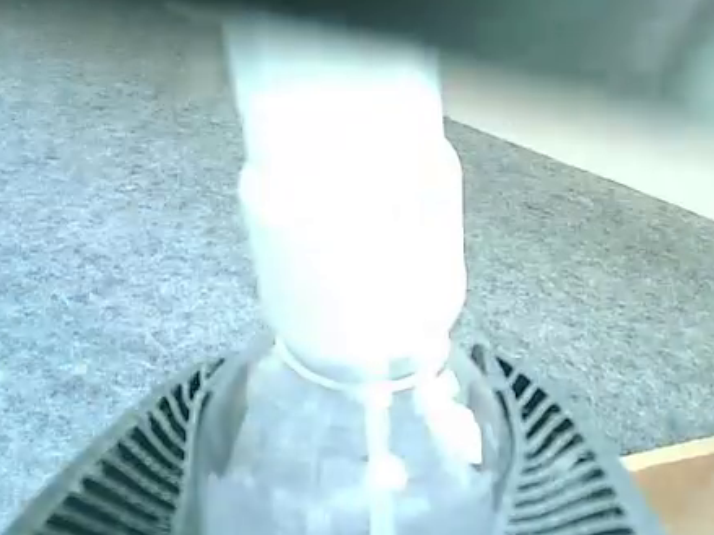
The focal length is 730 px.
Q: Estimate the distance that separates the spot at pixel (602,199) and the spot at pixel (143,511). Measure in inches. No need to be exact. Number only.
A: 16
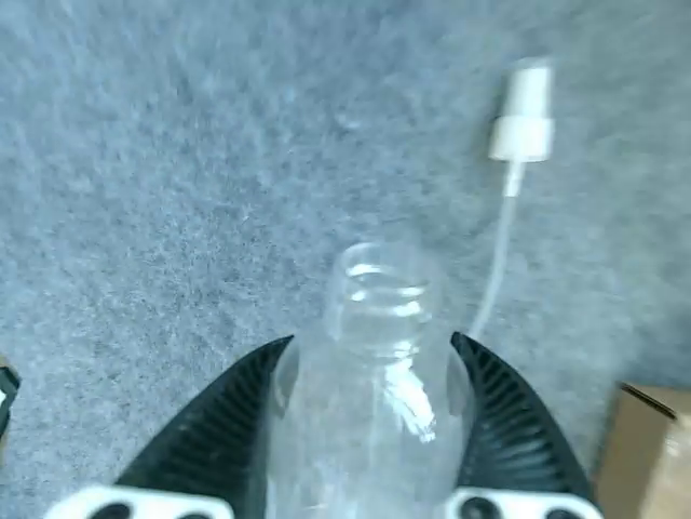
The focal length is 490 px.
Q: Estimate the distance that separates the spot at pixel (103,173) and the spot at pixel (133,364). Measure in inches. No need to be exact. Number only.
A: 4
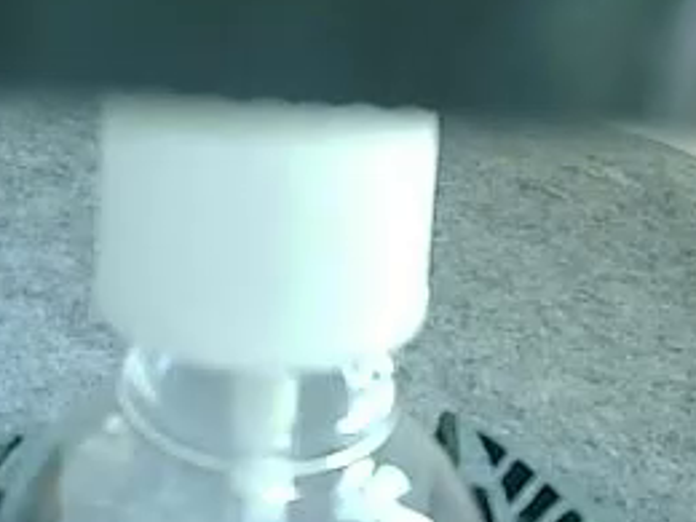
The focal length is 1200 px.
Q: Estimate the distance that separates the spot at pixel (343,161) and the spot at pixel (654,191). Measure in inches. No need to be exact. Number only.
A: 15
